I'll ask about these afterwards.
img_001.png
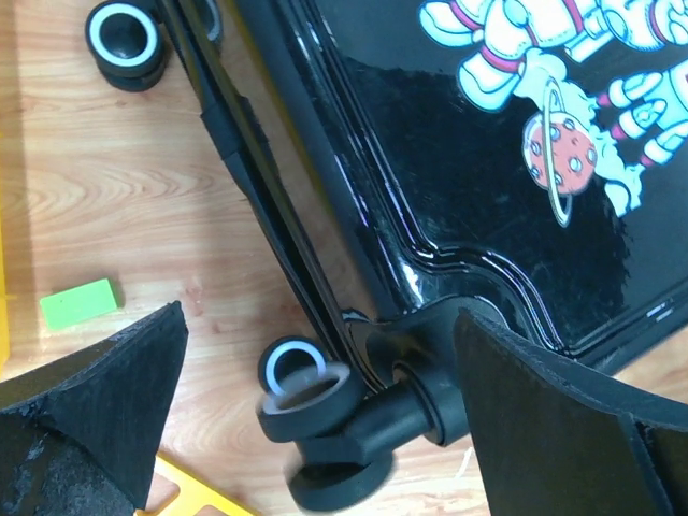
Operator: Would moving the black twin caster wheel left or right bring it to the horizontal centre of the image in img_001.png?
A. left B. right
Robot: B
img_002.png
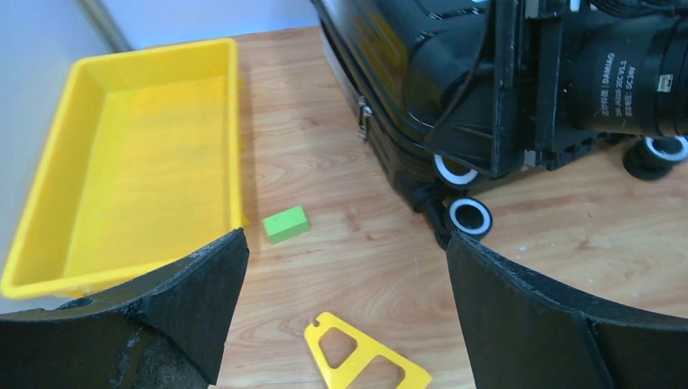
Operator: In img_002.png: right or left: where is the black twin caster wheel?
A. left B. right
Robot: B
